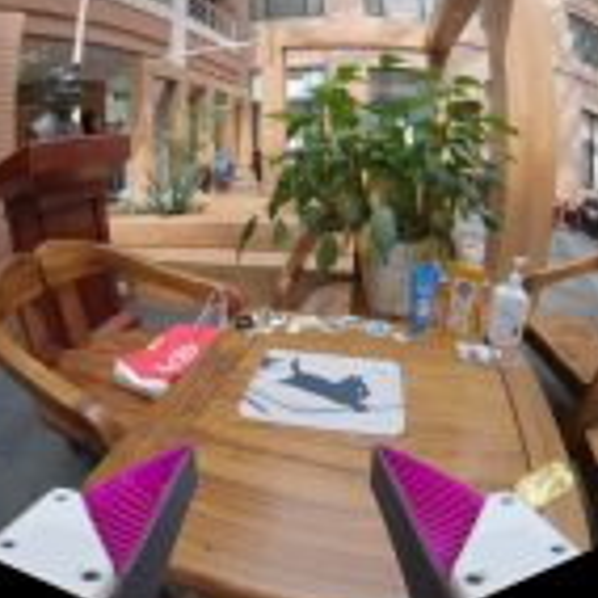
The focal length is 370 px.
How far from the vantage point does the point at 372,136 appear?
3.404 ft

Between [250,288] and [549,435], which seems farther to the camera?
[250,288]

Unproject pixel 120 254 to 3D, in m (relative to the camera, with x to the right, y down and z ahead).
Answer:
(-0.593, -0.153, 1.121)

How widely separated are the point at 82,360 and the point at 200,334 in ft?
1.301

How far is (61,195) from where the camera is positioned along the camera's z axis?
134.1cm

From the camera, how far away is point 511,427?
50.1cm

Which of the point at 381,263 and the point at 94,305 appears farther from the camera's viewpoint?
the point at 94,305

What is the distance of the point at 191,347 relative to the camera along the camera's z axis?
974 mm

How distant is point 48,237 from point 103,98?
20.599 feet

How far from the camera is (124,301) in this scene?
235.6 centimetres

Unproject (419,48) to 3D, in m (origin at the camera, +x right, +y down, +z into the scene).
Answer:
(1.599, -3.282, 3.780)

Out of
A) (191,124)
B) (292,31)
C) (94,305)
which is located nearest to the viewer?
(94,305)

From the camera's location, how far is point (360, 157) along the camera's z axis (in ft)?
3.527

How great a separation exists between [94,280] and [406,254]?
4.843 ft

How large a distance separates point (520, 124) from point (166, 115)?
5810 mm

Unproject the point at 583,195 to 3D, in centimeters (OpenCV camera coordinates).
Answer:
(570.1, -212.5, 543.3)

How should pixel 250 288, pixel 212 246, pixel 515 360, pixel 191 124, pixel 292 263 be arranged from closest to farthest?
pixel 515 360 → pixel 292 263 → pixel 250 288 → pixel 212 246 → pixel 191 124

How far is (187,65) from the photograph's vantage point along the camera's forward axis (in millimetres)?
5357

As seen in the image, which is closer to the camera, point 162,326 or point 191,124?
point 162,326

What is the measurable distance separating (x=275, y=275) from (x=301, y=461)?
1520mm

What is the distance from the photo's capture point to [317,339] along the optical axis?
0.784 meters

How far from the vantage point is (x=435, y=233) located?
3.815ft

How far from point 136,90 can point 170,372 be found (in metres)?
5.400
